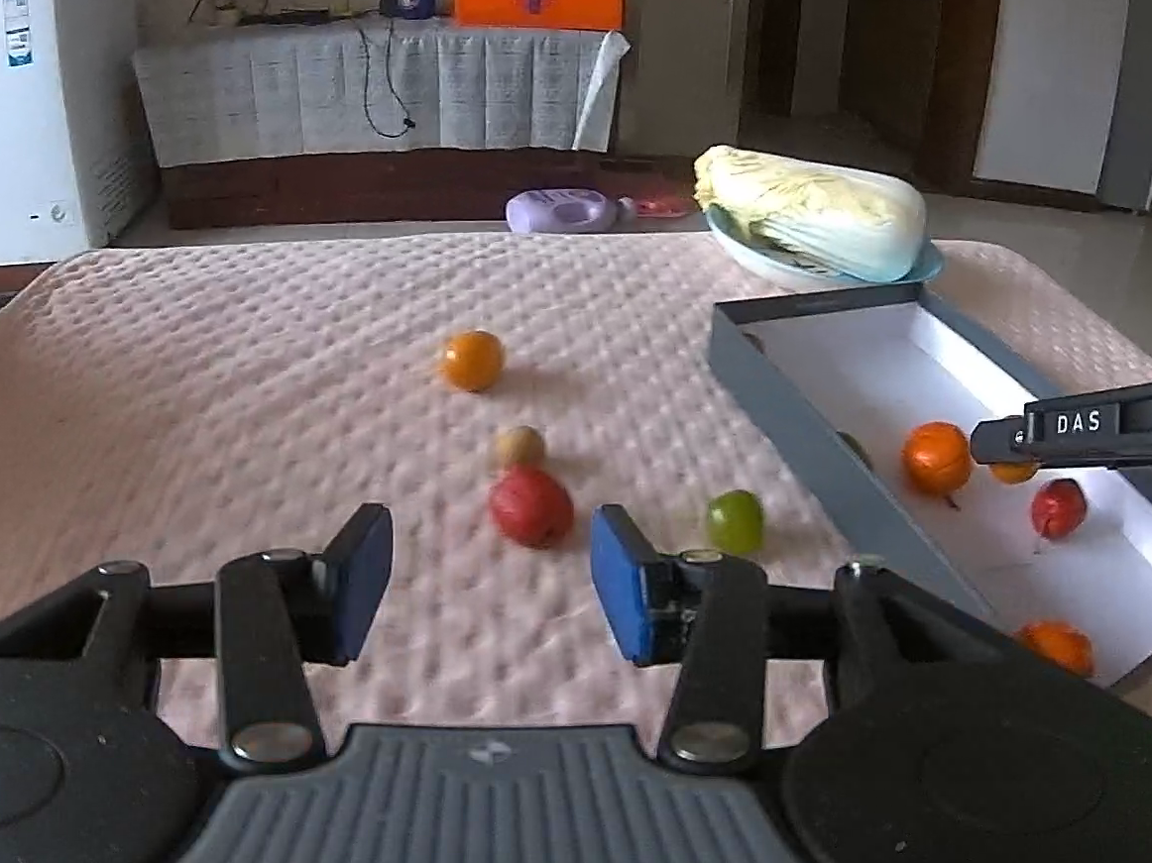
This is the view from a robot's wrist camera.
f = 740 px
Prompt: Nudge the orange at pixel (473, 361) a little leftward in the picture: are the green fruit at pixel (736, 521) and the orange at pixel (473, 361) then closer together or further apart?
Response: Further apart

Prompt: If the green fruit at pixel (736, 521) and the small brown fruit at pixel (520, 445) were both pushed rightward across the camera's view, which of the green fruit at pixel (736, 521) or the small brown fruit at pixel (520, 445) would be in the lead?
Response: The green fruit

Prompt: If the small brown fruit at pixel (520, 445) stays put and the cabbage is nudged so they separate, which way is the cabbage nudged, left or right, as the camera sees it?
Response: Right

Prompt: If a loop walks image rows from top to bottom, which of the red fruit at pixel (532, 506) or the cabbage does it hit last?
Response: The red fruit

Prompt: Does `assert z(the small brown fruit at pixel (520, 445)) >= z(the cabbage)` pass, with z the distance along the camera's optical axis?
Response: No

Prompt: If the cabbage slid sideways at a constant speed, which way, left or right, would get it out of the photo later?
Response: Left

